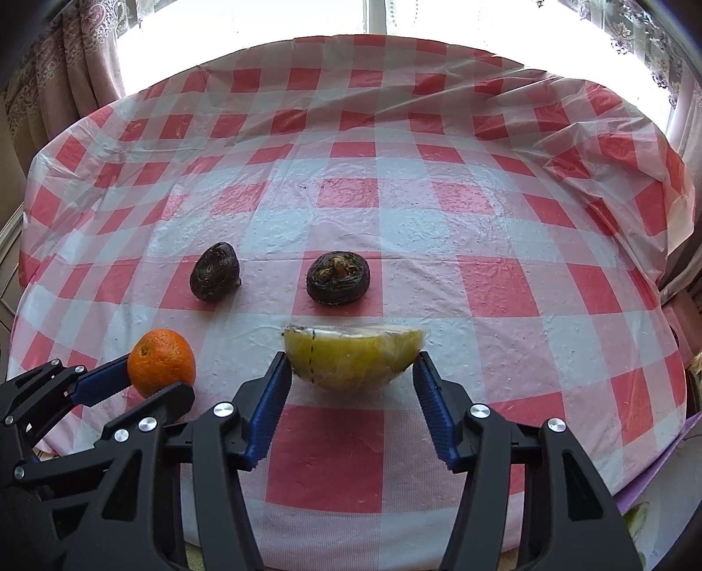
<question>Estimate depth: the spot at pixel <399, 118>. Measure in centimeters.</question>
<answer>Approx. 37.1 centimeters.</answer>
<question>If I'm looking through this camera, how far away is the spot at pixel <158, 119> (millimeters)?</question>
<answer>Approx. 334 millimeters.</answer>
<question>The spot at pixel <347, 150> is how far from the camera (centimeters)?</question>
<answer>Approx. 31.0 centimeters.</answer>
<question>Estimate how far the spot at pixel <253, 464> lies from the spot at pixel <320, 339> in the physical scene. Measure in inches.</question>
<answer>Approx. 1.9 inches.</answer>
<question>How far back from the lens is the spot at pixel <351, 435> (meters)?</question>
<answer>Approx. 0.119 meters.</answer>
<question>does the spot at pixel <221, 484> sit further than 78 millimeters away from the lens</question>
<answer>No.</answer>
